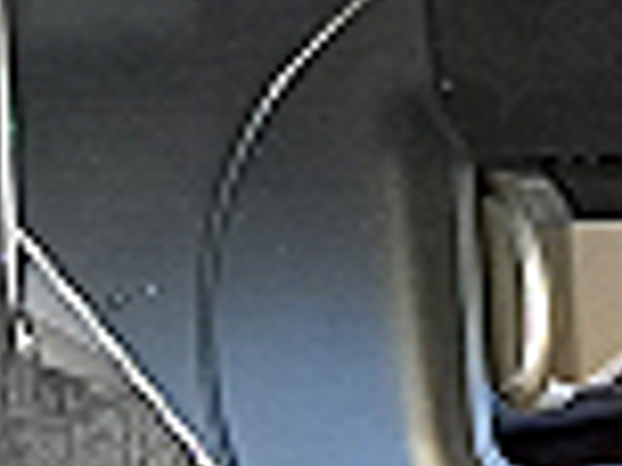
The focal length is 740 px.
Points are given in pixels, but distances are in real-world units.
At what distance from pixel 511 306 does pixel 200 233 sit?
0.540 ft

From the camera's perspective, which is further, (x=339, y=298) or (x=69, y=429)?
(x=69, y=429)

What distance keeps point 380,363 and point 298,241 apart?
0.263ft

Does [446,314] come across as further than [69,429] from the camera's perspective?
No

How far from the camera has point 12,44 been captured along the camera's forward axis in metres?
0.393

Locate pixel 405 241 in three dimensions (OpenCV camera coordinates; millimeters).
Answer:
(53, 5, 404)

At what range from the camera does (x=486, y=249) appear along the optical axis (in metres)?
0.377

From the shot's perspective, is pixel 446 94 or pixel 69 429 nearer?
pixel 446 94

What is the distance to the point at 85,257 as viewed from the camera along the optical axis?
1.267 feet

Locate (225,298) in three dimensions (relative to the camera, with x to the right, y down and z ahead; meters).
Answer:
(-0.043, 0.034, 0.393)

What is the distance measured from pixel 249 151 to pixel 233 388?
0.126 metres

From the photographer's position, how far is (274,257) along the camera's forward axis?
15.71 inches

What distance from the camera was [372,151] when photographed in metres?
0.413

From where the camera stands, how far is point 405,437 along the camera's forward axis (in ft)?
1.297

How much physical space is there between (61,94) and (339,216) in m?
0.154

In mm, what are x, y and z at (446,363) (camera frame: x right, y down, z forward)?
(73, 71, 391)

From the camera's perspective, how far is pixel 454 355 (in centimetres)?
39.0

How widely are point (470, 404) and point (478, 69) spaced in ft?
0.697

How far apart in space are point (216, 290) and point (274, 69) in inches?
4.90

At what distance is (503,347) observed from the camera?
366 millimetres

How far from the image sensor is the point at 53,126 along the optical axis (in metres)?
0.391
